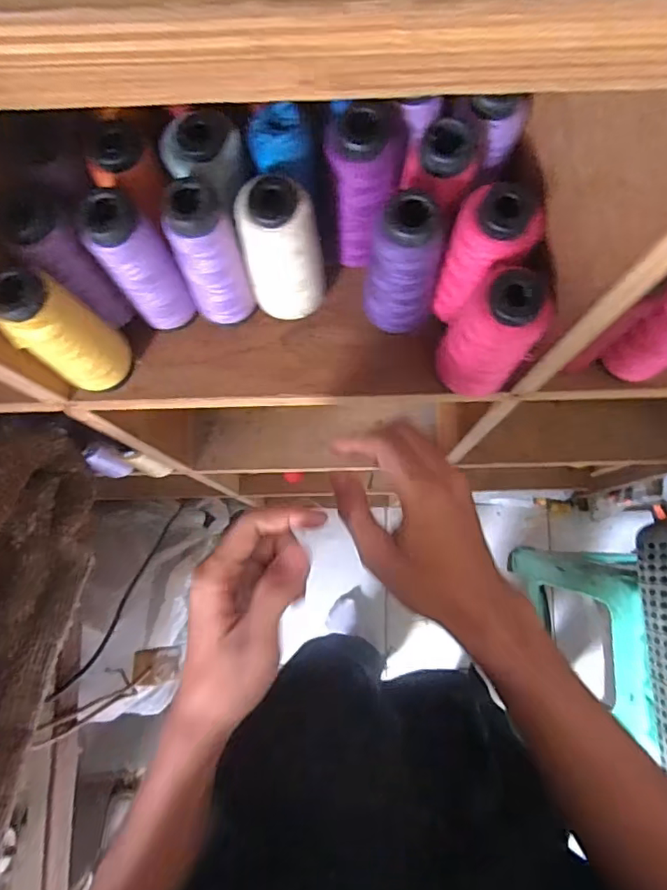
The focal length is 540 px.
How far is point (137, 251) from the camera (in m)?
0.328
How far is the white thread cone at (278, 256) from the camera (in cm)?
34.5
